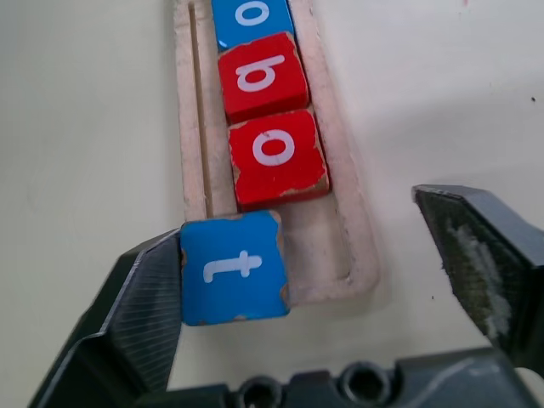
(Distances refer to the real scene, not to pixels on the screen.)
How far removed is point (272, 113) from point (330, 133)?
2.2cm

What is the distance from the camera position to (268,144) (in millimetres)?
114

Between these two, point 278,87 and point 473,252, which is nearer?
point 473,252

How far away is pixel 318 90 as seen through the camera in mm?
123

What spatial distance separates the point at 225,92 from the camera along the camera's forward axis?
4.75 inches

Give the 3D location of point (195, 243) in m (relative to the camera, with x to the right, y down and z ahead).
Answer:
(-0.021, 0.012, 0.098)

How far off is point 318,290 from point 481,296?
1.67 inches

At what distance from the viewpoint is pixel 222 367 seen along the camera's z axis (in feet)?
0.32

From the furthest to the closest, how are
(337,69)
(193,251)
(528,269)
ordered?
(337,69), (193,251), (528,269)

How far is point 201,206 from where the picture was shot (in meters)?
0.11

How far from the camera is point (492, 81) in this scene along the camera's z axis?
5.07 inches

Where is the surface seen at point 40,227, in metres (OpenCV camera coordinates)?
(-0.082, 0.008, 0.120)

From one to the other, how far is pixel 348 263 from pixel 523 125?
0.278ft

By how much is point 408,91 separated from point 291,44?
0.158 ft

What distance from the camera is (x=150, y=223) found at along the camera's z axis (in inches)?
4.67

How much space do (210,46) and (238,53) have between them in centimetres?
1.7

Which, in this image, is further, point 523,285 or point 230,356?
point 230,356

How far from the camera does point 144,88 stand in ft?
0.44

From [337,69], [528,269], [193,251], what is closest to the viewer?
[528,269]

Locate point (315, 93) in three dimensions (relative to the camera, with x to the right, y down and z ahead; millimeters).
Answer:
(18, -41, 123)

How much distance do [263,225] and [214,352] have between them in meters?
0.04

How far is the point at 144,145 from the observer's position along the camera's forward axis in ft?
0.42
